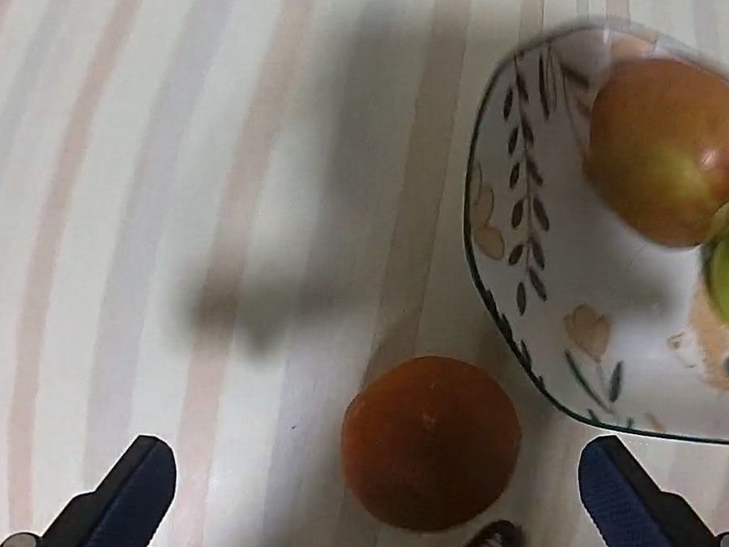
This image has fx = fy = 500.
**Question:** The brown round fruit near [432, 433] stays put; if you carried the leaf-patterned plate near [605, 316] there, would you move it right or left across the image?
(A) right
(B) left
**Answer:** (B) left

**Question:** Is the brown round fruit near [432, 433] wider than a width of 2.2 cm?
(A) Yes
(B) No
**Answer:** (A) Yes

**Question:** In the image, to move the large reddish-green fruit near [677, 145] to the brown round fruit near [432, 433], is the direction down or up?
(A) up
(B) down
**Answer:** (B) down

